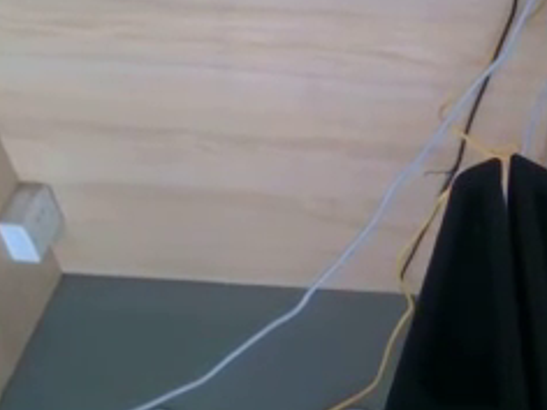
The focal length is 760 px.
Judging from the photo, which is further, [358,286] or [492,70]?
[358,286]

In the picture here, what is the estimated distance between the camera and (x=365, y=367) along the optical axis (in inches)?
46.26

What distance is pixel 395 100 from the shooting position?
978mm

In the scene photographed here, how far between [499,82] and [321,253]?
16.67 inches

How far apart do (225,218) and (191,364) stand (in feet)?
0.74

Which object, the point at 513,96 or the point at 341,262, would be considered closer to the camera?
the point at 513,96

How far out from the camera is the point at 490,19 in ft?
2.83

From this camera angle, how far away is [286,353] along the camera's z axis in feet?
3.98

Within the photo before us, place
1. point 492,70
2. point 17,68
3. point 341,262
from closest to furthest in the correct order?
point 492,70 < point 17,68 < point 341,262

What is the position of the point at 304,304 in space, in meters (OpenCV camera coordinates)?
(0.055, 0.159, 1.257)

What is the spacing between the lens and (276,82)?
3.278 ft

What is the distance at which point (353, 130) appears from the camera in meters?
1.03

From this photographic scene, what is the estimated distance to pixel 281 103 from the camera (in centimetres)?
102.0

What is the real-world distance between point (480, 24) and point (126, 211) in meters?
0.62

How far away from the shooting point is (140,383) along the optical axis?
1220 mm

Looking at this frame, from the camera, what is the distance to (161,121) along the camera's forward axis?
1090 millimetres

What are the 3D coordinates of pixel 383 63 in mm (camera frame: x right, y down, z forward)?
(134, -169, 940)

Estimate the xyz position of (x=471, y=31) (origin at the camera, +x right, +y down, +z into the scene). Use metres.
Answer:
(0.227, -0.199, 0.878)

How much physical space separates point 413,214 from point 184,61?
378 millimetres

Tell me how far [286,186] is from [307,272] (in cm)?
18.9

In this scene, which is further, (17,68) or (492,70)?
(17,68)

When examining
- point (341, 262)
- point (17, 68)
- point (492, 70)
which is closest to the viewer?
point (492, 70)

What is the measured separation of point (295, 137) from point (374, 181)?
4.92 inches
